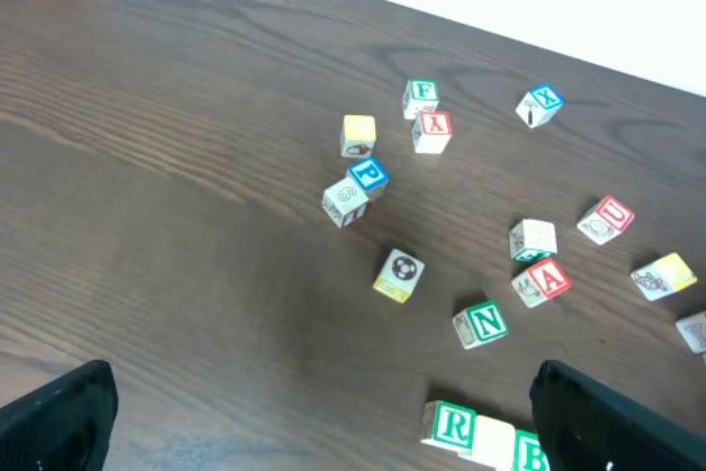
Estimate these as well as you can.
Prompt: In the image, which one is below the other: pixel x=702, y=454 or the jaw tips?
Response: pixel x=702, y=454

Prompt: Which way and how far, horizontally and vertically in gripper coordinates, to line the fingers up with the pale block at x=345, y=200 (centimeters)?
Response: right by 2.2 cm, down by 6.7 cm

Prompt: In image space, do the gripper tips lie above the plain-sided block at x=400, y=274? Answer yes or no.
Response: no

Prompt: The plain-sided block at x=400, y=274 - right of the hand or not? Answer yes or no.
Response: yes

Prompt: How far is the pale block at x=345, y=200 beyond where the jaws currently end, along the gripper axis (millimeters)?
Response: 285 mm

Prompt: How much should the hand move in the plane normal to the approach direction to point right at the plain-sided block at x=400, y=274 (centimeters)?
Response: right by 6.7 cm, down by 11.2 cm

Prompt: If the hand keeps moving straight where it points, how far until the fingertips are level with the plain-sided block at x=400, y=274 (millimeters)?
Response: 234 mm

